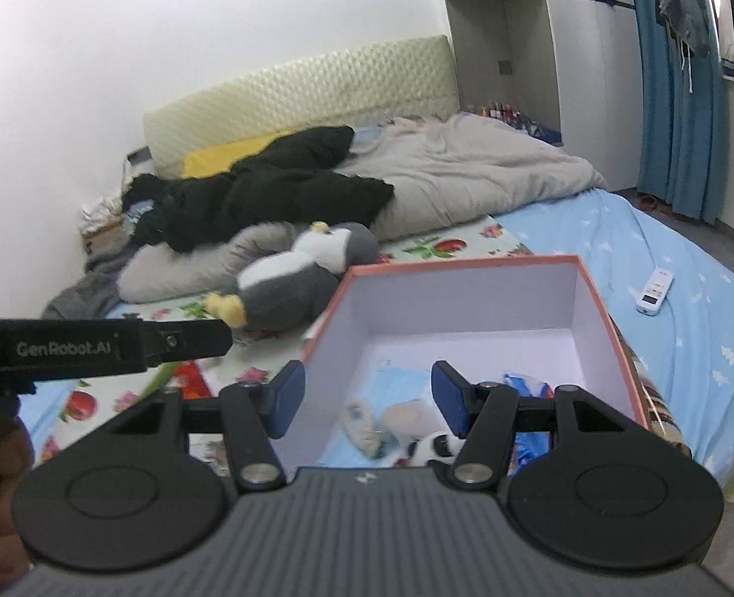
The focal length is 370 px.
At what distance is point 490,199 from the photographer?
0.783 metres

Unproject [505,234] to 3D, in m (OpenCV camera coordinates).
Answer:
(0.289, -0.131, 0.712)

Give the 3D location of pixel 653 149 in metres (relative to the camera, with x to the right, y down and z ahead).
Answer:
(1.798, -0.906, 1.606)

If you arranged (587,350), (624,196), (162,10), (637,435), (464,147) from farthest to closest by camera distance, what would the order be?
(624,196), (162,10), (464,147), (587,350), (637,435)

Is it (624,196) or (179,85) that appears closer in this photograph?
(179,85)

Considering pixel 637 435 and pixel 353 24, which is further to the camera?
pixel 353 24

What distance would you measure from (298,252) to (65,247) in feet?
5.681

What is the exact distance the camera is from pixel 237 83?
1648mm

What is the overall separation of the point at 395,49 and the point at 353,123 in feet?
1.615

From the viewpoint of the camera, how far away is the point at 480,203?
2.560ft

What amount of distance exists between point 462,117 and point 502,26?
3.597ft

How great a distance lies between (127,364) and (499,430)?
0.115m

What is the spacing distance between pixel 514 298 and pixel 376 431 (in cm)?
24.7

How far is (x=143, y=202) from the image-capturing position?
1650mm

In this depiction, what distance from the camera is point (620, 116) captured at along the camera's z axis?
5.091ft

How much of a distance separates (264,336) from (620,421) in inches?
22.89

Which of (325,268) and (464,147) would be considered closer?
(325,268)

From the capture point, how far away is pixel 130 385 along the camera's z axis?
1.791 ft

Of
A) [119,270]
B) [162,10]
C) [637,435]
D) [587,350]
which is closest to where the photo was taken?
[637,435]

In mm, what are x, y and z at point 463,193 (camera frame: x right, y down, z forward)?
(220, -239, 787)

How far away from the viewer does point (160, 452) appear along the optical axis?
0.063 m

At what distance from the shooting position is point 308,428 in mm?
356

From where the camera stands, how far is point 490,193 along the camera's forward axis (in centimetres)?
79.0
